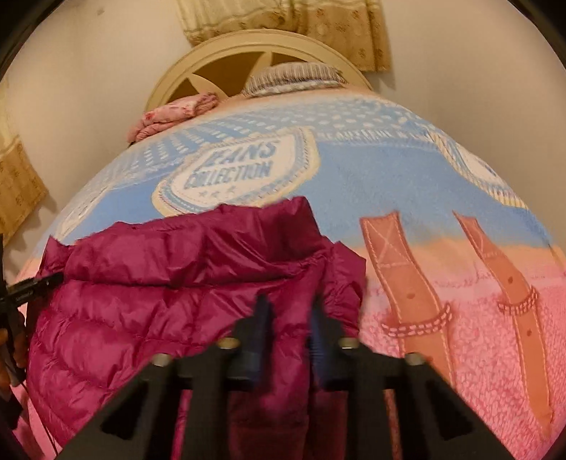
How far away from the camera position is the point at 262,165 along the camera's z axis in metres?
0.376

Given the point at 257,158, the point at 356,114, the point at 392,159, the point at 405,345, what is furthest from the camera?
the point at 356,114

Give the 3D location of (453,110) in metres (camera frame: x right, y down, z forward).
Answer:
(1.232, -0.904, 1.068)

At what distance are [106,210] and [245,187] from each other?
387 millimetres

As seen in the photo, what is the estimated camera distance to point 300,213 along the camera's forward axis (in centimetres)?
16.9

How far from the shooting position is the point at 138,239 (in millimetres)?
184

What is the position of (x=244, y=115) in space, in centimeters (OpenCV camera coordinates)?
(-15.2, -44.8, 77.0)

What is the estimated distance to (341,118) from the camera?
539 mm

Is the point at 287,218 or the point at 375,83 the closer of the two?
the point at 287,218

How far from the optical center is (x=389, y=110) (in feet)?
1.889

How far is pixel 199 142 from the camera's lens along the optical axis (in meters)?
0.602

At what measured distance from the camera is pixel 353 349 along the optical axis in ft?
0.228

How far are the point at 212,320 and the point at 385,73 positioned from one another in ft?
5.986

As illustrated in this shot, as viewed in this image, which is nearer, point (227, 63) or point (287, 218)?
point (287, 218)

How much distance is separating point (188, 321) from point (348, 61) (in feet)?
5.549

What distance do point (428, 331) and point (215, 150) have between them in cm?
53.7

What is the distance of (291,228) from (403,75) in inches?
70.71

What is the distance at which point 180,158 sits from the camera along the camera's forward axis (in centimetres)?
52.2

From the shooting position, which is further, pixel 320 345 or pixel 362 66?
pixel 362 66

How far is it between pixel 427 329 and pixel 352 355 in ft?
0.356

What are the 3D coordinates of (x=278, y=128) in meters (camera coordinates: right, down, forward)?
(-0.012, -0.268, 0.540)

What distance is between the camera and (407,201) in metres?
0.240

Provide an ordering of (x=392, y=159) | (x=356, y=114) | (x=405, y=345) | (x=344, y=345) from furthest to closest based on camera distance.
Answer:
(x=356, y=114) → (x=392, y=159) → (x=405, y=345) → (x=344, y=345)
